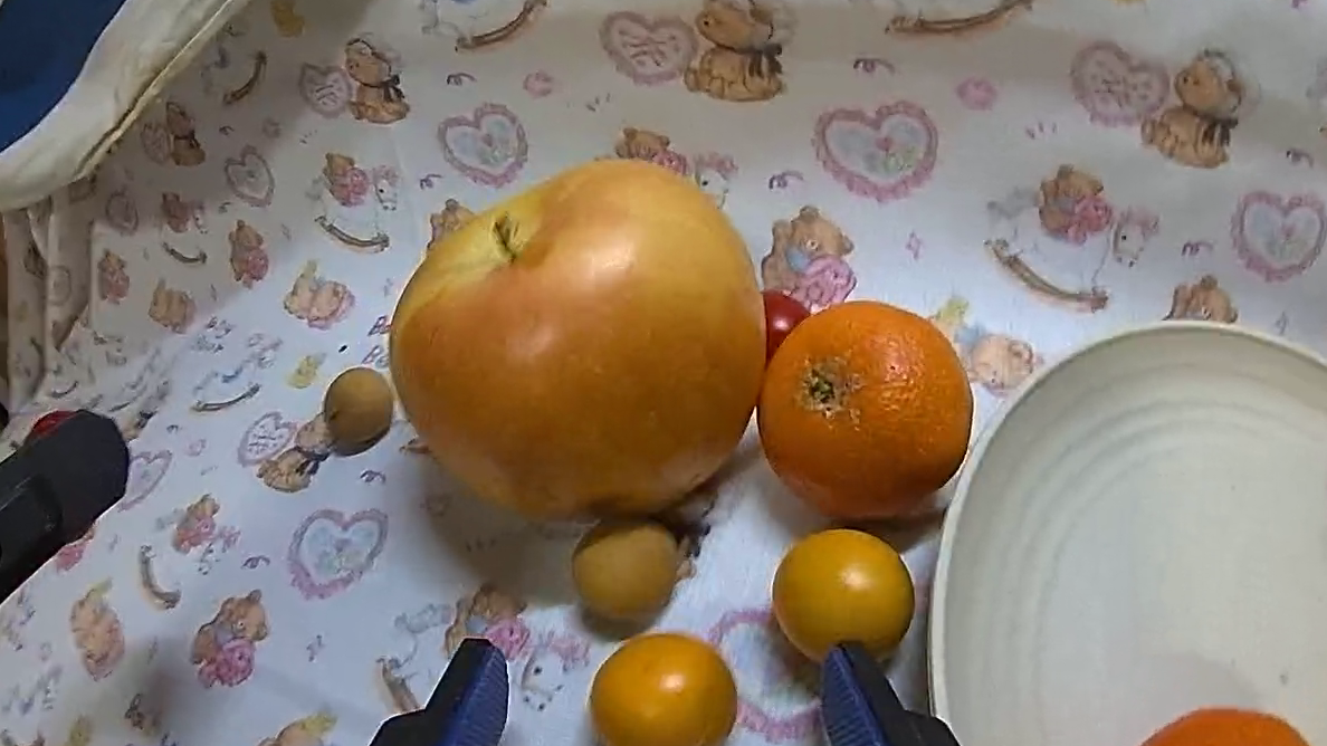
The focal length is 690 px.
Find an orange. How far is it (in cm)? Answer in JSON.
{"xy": [865, 410], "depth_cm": 13.8}
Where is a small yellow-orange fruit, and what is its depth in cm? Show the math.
Pixel: (662, 703)
Edges: (590, 710), (737, 710)
Apparent size = 737 - 590 = 147 px
True size ~ 2.8 cm
Distance from the camera = focal length * true size / apparent size = 690 * 2.8 / 147 = 13.1 cm
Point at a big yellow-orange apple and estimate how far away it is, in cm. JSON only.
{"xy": [578, 337], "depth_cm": 12.0}
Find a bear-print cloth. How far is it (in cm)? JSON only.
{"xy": [1056, 56], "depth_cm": 13.2}
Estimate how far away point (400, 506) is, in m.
0.192
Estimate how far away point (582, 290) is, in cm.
12.0
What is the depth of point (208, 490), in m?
0.213
